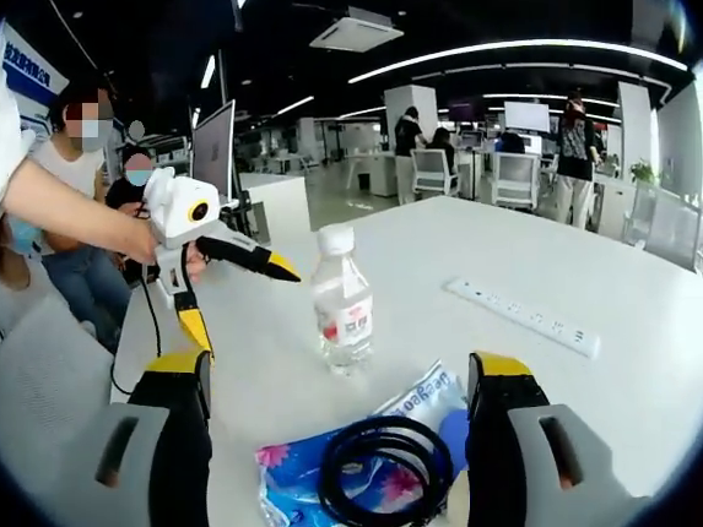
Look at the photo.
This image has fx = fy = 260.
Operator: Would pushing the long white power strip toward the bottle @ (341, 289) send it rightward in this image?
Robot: no
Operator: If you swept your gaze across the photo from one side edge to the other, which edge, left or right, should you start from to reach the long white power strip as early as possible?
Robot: right
